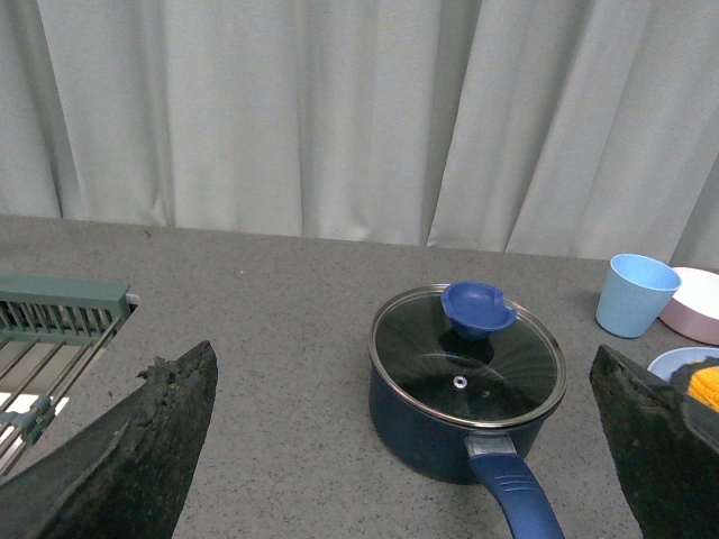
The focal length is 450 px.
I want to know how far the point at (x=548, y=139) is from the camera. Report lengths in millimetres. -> Estimated at 592 millimetres.
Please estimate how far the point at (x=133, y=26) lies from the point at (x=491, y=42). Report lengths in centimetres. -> About 45.1 centimetres, straight-line.
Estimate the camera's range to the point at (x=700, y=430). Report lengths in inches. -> Looks like 2.8 inches.
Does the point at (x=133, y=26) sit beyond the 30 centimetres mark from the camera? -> yes
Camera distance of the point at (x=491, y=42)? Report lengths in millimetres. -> It's 533 millimetres away.
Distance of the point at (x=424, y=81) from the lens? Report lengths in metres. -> Approximately 0.565 metres.
